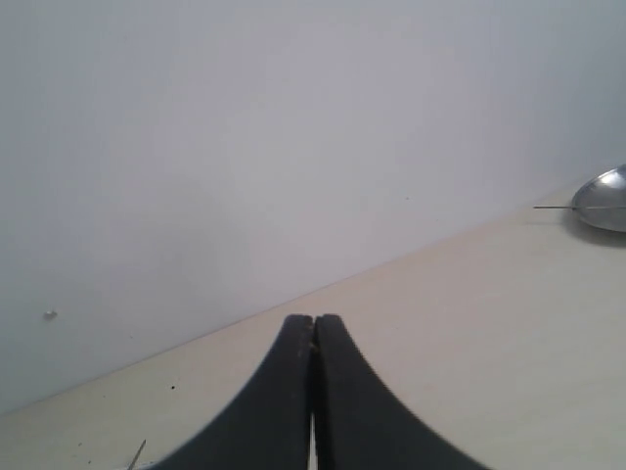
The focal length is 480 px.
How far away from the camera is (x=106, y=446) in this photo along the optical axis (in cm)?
54.5

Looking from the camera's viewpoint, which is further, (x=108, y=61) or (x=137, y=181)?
(x=137, y=181)

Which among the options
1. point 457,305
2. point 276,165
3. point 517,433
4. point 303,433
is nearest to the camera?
point 303,433

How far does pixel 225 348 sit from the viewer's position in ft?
2.106

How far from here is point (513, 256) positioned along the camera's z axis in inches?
22.38

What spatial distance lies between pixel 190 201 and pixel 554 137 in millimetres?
482

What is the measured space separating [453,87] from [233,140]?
0.278m

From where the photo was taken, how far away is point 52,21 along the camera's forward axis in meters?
0.512

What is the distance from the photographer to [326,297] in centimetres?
65.9

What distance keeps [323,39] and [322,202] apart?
201 mm

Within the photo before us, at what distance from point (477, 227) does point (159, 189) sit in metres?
0.427

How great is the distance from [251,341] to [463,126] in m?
0.388

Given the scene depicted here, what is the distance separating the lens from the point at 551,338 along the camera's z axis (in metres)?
0.422

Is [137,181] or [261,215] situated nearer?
[137,181]

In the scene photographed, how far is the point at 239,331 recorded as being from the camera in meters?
0.669

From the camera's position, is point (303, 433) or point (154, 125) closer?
point (303, 433)

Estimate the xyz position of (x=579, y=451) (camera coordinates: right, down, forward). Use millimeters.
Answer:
(176, 154, 320)

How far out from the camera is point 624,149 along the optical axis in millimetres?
661

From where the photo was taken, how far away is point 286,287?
682 millimetres

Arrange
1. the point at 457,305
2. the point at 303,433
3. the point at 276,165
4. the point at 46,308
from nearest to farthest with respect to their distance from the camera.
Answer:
the point at 303,433, the point at 457,305, the point at 276,165, the point at 46,308

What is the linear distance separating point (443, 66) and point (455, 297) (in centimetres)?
27.5

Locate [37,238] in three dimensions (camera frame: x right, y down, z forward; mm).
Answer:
(-342, 26, 608)

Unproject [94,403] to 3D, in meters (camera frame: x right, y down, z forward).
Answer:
(-0.288, 0.247, 0.645)
